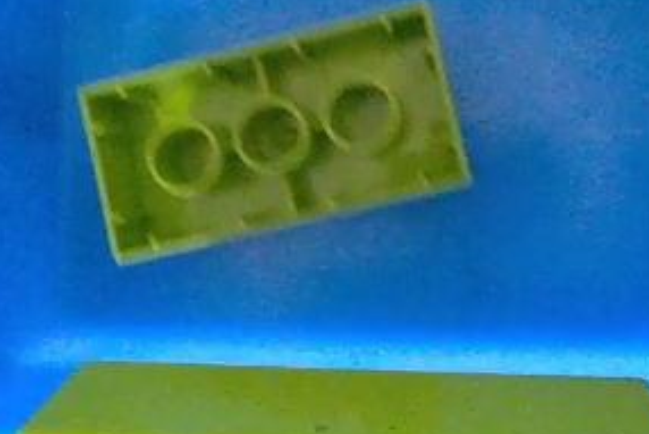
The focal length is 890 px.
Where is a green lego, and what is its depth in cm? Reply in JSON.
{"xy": [330, 121], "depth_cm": 15.4}
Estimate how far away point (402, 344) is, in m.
0.172
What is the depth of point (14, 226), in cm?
16.6
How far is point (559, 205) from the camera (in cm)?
16.9
